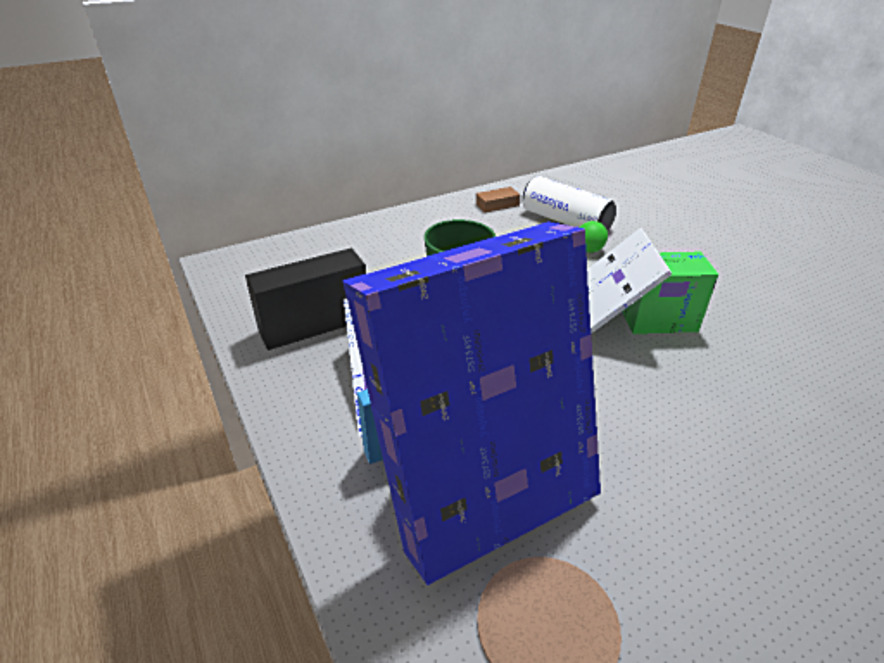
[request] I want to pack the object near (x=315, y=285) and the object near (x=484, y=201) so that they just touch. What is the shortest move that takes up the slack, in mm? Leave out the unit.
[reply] 292
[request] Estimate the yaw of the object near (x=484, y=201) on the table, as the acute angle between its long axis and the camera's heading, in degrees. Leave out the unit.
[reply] 66
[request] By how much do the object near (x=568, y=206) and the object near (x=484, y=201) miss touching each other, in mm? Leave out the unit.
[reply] 15
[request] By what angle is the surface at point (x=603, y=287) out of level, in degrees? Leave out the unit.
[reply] 46
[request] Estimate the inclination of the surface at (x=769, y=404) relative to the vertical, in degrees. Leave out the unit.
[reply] 90
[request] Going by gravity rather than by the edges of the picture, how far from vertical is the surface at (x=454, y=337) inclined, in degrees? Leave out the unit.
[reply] 18
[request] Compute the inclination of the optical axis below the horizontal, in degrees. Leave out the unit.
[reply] 38
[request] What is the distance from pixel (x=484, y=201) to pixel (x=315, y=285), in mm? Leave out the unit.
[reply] 368
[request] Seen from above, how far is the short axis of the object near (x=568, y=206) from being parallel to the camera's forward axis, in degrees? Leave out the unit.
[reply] 41
